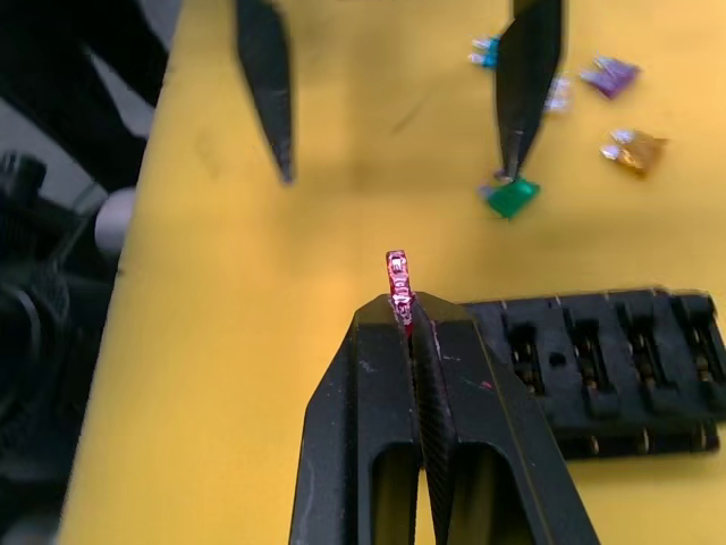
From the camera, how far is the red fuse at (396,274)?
approximately 105 mm
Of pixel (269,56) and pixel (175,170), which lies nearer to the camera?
pixel (269,56)
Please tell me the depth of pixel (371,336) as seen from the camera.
approximately 74 mm
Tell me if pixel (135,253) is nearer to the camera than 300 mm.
yep
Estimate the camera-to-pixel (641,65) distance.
approximately 201 mm
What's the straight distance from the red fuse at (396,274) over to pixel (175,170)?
approximately 139 mm
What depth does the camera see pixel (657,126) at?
approximately 187 mm
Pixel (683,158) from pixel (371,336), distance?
approximately 178 mm
